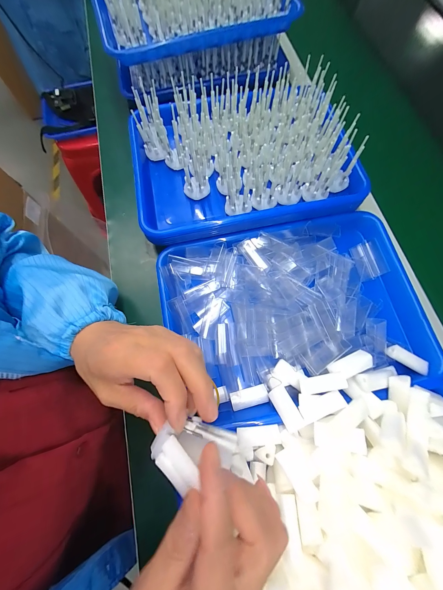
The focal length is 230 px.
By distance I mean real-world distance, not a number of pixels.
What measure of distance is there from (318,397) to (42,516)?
0.25 meters

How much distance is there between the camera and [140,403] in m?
0.18

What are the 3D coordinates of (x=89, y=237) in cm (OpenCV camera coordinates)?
(-50.2, -22.0, 89.3)

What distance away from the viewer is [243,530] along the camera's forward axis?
5.38 inches

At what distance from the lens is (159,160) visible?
14.93 inches

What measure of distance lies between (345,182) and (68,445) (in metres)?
0.46

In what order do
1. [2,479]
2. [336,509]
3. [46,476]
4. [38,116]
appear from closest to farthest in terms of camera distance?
[2,479], [46,476], [336,509], [38,116]

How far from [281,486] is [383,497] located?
0.290ft

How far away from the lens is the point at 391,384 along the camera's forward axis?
0.26 m

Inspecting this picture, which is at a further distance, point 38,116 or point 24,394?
point 38,116

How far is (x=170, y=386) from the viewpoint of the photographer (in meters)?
0.15

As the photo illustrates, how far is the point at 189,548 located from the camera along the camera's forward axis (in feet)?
0.43

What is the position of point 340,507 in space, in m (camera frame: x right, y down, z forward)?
(0.108, 0.192, 0.212)

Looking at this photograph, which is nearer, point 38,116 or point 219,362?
point 219,362

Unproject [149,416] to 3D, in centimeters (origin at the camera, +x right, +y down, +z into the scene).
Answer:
(-5.4, 9.1, 17.5)

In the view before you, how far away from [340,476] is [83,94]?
48.78 inches

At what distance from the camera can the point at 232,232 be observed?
0.34 meters

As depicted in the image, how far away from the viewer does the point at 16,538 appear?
0.503 feet

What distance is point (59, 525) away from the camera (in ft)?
0.59

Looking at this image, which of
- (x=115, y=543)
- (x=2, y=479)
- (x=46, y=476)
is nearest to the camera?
(x=2, y=479)

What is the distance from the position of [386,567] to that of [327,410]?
11.7cm

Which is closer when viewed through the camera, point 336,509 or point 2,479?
point 2,479

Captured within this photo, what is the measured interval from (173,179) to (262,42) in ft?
1.04
